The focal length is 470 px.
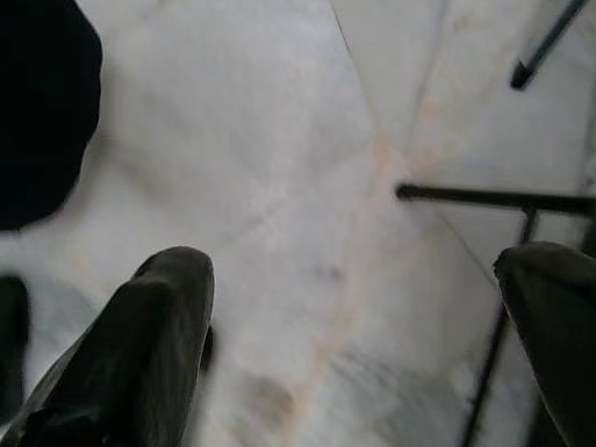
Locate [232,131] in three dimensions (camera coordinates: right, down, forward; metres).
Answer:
(-0.088, -0.124, 0.632)

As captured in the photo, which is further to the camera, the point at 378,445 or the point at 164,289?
the point at 378,445

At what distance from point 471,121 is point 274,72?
28.6 centimetres

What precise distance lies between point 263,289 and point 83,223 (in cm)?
25.2

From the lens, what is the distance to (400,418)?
2.184ft

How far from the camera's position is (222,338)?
0.64 m

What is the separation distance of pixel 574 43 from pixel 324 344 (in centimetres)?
56.5

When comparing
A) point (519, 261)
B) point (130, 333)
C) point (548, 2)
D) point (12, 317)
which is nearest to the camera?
point (130, 333)

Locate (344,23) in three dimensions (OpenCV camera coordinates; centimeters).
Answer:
(6.4, -27.8, 65.0)

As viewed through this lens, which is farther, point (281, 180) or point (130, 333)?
point (281, 180)

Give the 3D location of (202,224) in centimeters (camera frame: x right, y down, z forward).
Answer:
(-12.8, 0.1, 62.8)

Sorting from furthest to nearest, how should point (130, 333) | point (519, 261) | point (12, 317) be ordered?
point (12, 317) > point (519, 261) > point (130, 333)

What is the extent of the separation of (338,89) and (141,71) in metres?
0.27

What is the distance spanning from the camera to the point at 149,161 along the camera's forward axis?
2.030 ft

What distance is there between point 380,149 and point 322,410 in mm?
370

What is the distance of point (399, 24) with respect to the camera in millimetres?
659

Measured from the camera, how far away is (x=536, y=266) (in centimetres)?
9.0

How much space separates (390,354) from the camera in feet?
2.17

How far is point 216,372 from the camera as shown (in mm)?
636

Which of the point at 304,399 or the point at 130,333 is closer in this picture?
the point at 130,333

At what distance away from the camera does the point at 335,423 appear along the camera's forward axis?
0.66 meters

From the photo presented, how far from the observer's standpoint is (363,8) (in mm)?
653

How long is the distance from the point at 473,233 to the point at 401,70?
0.25 m
